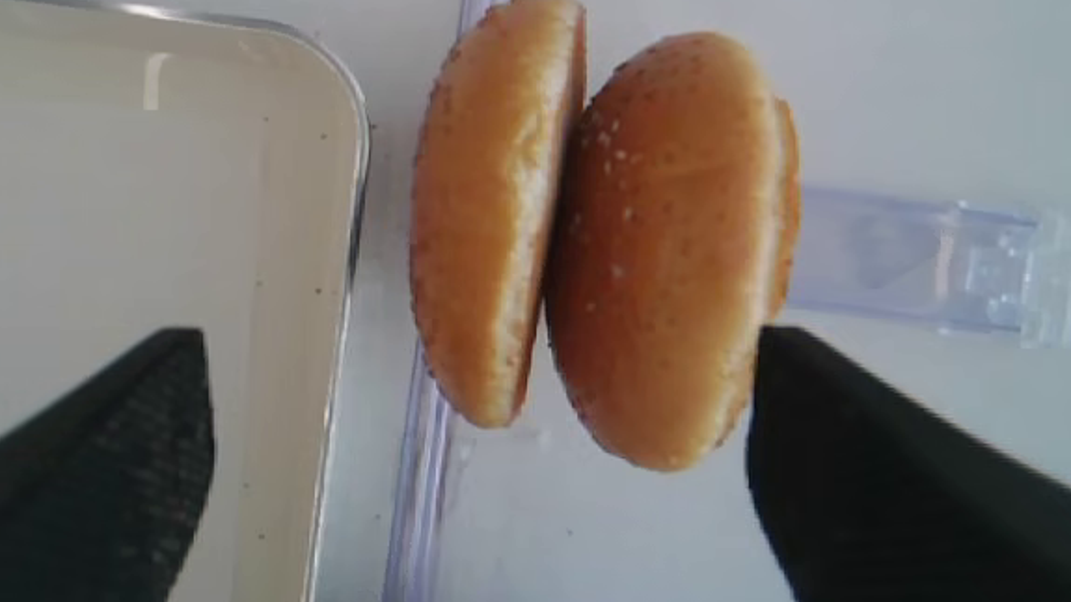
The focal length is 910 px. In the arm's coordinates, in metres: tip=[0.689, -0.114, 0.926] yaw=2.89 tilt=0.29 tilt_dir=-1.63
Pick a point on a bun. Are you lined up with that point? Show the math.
Bun: at (507, 97)
Where the gripper would land: (490, 322)
Gap right in the picture ≈ 0.003 m
Gap up in the picture ≈ 0.040 m
Picture right, in the arm's axes = (cos(yaw), sin(yaw)) = (cos(2.89), sin(2.89)) = (-0.969, 0.249)
Picture up, in the arm's axes = (-sin(yaw), cos(yaw)) = (-0.249, -0.969)
Move = gap right · picture right + gap up · picture up = 0.003 · (-0.969, 0.249) + 0.040 · (-0.249, -0.969) = (-0.013, -0.038) m
New position = tip + move = (0.689, -0.114) + (-0.013, -0.038) = (0.676, -0.152) m
Length of the move = √((-0.013)² + (-0.038)²) = 0.040 m
Lined up (within 0.02 m)? 0.040 ≥ 0.02, so no
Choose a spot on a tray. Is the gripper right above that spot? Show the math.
Tray: at (107, 174)
Where the gripper would land: (490, 322)
Gap right in the picture ≈ -0.110 m
Gap up in the picture ≈ 0.020 m
Picture right, in the arm's axes = (cos(yaw), sin(yaw)) = (cos(2.89), sin(2.89)) = (-0.969, 0.249)
Picture up, in the arm's axes = (-sin(yaw), cos(yaw)) = (-0.249, -0.969)
Move = gap right · picture right + gap up · picture up = -0.110 · (-0.969, 0.249) + 0.020 · (-0.249, -0.969) = (0.102, -0.047) m
New position = tip + move = (0.689, -0.114) + (0.102, -0.047) = (0.791, -0.161) m
Length of the move = √(0.102² + (-0.047)²) = 0.112 m
Lined up (within 0.02 m)? 0.112 ≥ 0.02, so no
